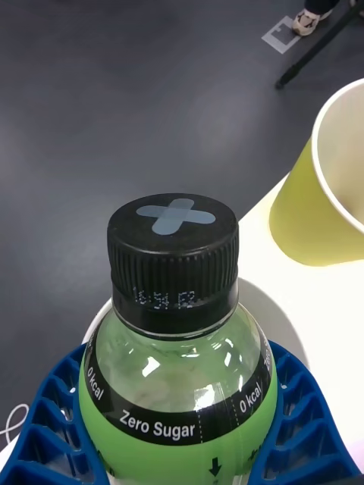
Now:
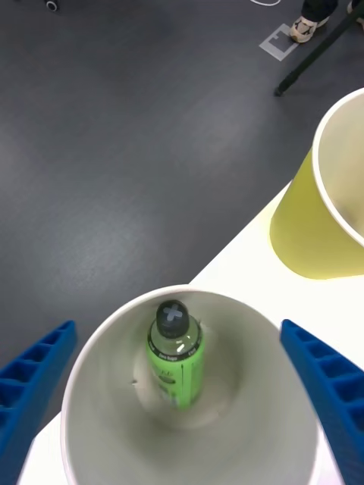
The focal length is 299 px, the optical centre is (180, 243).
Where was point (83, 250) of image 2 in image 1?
[84, 240]
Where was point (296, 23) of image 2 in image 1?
[298, 15]
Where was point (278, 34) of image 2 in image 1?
[281, 26]
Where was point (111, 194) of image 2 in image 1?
[111, 185]
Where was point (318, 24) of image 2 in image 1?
[320, 17]
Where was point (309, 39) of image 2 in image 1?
[312, 32]
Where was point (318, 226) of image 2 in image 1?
[316, 212]
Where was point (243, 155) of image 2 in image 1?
[244, 148]
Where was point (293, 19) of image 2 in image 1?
[296, 11]
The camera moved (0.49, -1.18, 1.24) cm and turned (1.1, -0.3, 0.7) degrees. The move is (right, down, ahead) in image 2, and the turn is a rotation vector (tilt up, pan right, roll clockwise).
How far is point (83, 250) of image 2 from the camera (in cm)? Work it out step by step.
Match in image 1: (84, 240)
Lens distortion: small
With the camera's turn undone = (84, 240) rotated by (-1.1, 0.3, -0.7) degrees = (86, 247)
Shift in x = 86 − 83 = 3 px, too small to triangulate
Depth by eye ≈ 127.3 cm
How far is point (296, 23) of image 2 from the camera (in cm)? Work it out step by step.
Match in image 1: (298, 15)
Lens distortion: too large to triangulate
Depth by eye ≈ 157.8 cm
